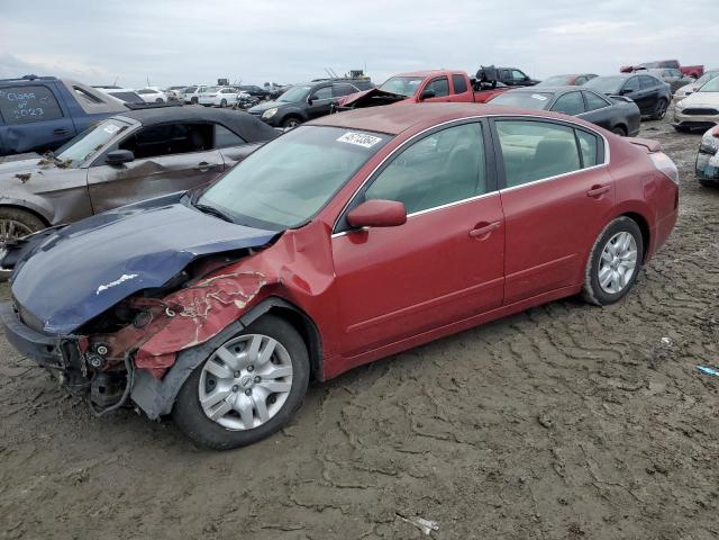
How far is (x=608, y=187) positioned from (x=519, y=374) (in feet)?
5.16

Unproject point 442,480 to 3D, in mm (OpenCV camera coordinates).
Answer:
(381, 971, 2836)

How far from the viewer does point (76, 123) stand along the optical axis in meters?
8.10

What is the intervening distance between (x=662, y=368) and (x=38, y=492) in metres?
3.50

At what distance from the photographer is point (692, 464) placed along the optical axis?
290 centimetres

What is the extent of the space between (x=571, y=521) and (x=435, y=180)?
2004 mm

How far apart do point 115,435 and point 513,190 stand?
275 centimetres

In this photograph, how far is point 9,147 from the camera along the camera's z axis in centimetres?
782

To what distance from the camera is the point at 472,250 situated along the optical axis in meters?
3.71

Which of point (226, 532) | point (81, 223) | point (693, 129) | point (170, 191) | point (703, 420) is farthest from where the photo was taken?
point (693, 129)

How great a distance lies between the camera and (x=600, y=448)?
3031 millimetres

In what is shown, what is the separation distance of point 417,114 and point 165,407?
237cm

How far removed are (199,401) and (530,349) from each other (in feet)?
7.26

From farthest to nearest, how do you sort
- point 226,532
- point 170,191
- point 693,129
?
point 693,129 > point 170,191 > point 226,532

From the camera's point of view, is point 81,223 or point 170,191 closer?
point 81,223

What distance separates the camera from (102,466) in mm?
3037

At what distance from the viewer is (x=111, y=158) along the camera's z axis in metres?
5.95

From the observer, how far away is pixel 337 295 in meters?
3.25

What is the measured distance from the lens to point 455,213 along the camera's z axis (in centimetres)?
367

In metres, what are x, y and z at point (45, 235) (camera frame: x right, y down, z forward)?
(-2.05, -0.22, 4.01)

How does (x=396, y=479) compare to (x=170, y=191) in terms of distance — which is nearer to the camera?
(x=396, y=479)

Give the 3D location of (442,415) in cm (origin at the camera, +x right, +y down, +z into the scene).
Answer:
(45, 79, 335)

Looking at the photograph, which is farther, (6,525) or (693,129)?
(693,129)
